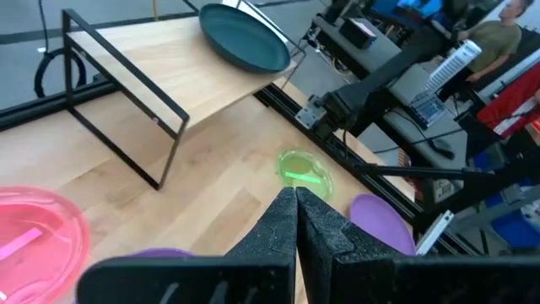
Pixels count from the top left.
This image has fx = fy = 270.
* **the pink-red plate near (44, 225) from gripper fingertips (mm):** 372
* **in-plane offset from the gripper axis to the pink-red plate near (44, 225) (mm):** 291 to the left / 139 down
